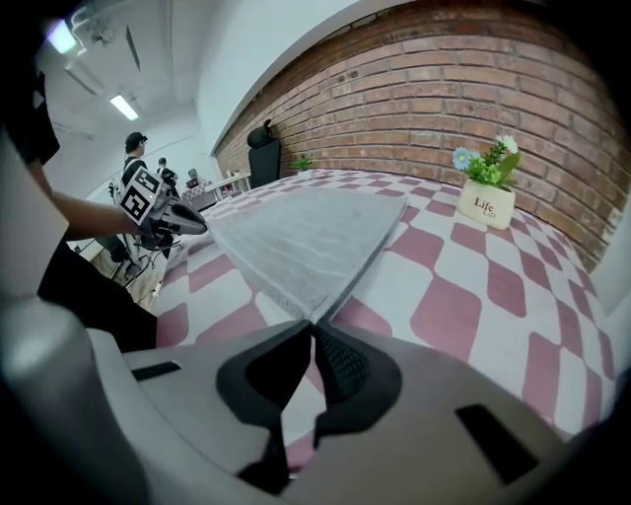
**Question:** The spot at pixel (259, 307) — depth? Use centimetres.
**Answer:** 15.5 centimetres

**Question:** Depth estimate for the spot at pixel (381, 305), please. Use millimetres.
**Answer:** 137 millimetres

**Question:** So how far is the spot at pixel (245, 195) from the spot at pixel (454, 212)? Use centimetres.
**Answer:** 74.0 centimetres

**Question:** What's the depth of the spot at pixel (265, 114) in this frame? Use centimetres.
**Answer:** 93.8 centimetres

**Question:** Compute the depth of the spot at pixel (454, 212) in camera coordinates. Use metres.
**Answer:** 0.255 metres

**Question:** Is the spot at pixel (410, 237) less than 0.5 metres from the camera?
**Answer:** yes

